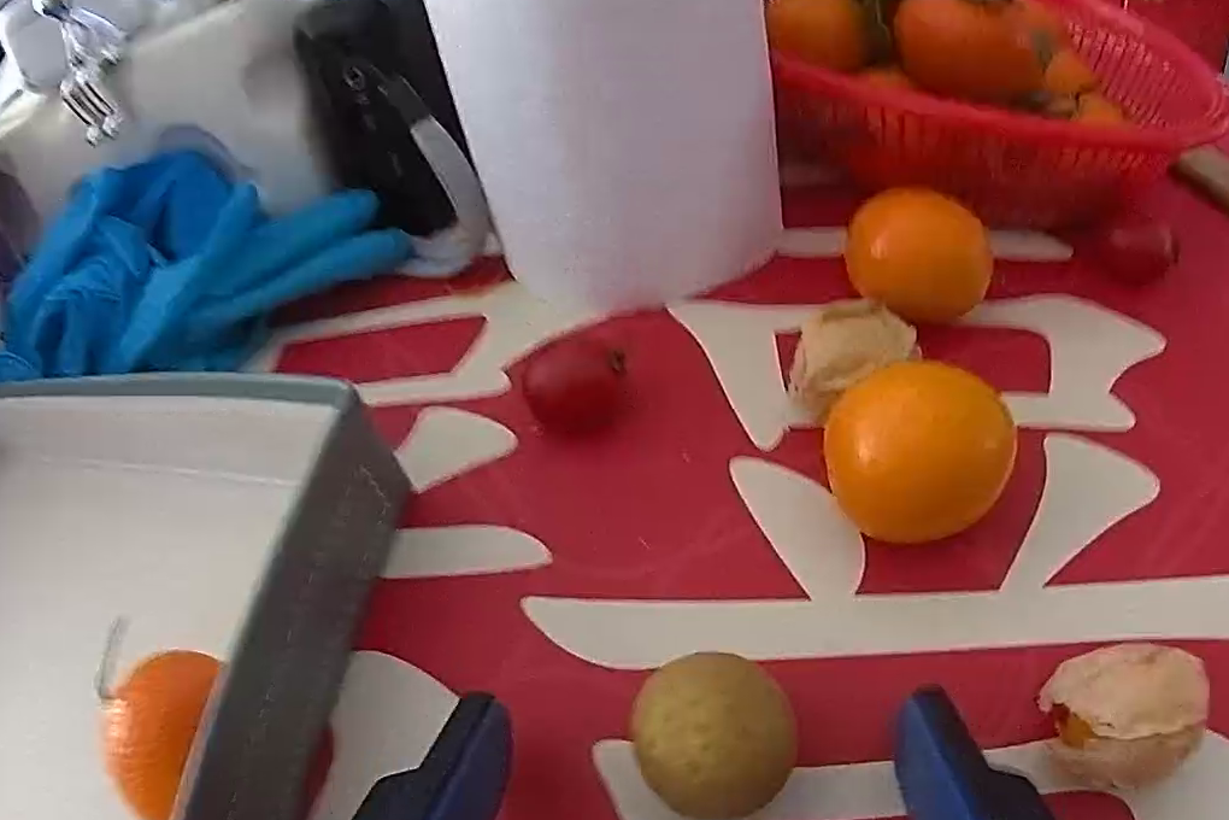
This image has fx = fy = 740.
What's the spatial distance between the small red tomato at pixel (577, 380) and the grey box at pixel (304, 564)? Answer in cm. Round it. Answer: 7 cm
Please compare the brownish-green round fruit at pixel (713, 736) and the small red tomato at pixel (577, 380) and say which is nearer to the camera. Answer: the brownish-green round fruit
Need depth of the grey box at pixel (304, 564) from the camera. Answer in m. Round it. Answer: 0.12 m
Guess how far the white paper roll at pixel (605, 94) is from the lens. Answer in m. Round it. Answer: 0.14 m
